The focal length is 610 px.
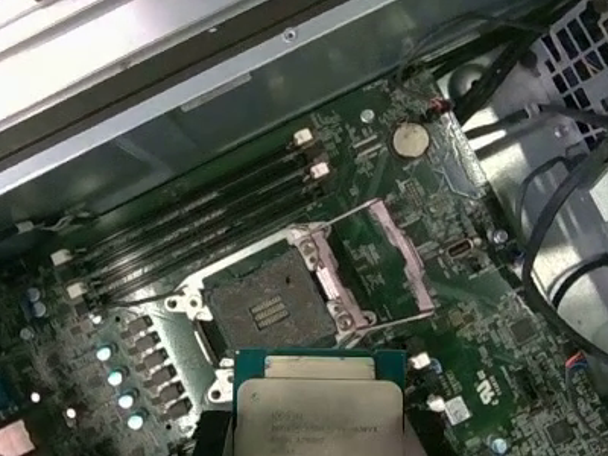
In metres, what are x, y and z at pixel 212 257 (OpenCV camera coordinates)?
(-0.052, 0.016, 0.338)

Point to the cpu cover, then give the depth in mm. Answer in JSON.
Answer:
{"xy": [411, 260], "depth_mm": 316}

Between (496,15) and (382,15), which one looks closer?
(382,15)

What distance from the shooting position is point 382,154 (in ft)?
1.126

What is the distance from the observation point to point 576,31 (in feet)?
1.008

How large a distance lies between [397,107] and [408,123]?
0.013 metres

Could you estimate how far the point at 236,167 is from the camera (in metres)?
0.340

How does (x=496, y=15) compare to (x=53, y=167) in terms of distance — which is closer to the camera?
(x=53, y=167)

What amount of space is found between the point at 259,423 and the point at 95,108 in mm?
111

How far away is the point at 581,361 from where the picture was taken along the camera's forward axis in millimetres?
323

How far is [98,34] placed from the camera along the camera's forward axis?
0.364 m

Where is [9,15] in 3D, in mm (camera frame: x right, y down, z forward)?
(-184, -133, 365)

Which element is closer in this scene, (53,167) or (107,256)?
(53,167)

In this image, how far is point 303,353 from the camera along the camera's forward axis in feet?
0.536

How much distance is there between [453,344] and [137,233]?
0.187 metres

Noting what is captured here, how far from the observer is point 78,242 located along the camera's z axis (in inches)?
13.22

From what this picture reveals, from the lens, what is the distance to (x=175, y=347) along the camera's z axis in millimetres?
337

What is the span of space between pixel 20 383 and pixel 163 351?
0.083m
